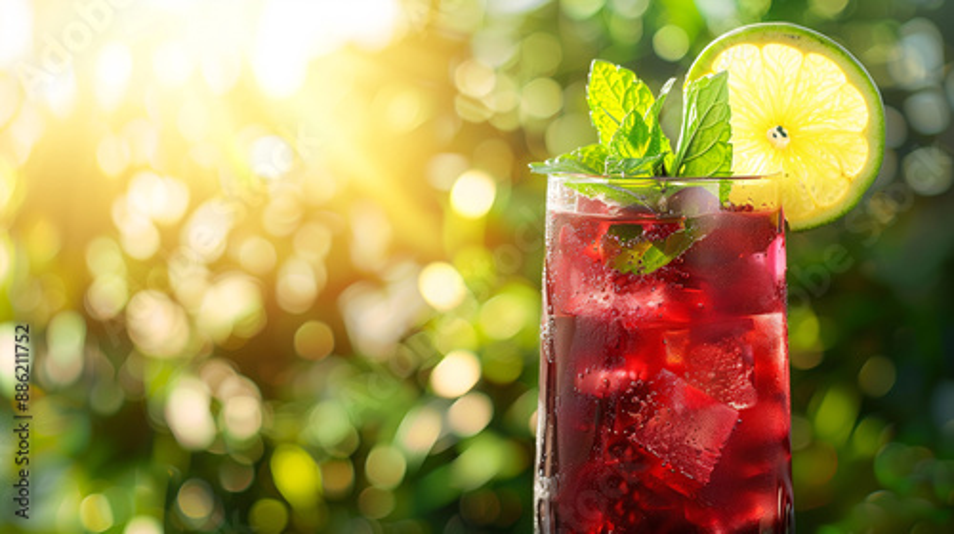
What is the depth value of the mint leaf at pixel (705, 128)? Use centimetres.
roughly 51.3 centimetres

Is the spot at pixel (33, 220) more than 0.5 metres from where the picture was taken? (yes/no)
yes

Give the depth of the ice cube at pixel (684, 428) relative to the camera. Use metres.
roughly 0.513 metres

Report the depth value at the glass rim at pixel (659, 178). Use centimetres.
roughly 50.6 centimetres

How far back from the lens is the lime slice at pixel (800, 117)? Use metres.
roughly 0.551 metres

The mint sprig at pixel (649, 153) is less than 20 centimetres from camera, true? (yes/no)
no

